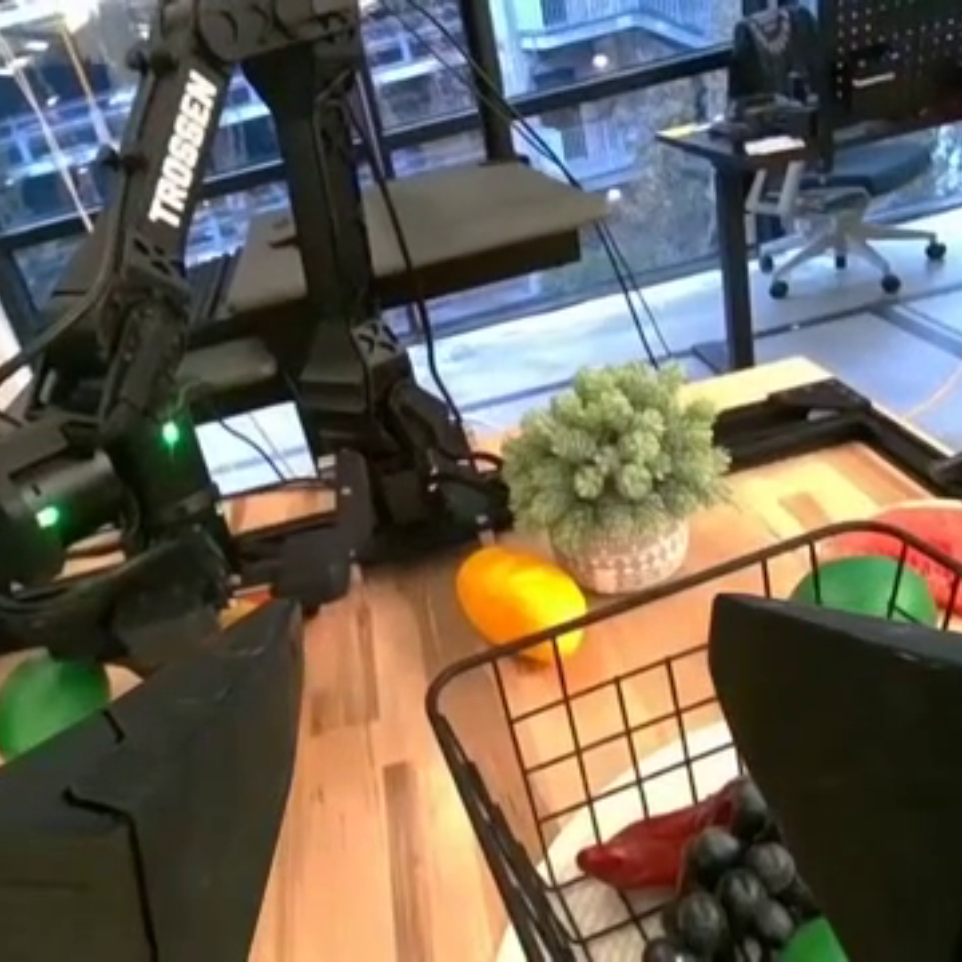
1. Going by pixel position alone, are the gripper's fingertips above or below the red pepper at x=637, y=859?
In the image, the gripper's fingertips are above the red pepper at x=637, y=859.
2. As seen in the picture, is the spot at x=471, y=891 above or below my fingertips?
In the picture, the spot at x=471, y=891 is below the fingertips.
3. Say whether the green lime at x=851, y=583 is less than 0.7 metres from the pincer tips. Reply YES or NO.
YES
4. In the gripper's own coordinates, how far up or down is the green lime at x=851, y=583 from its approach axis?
The gripper should go 15.7 centimetres down.
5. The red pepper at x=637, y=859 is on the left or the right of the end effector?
From what I can see, right.
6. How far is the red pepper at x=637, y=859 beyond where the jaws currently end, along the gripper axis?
Roughly 20.8 centimetres.
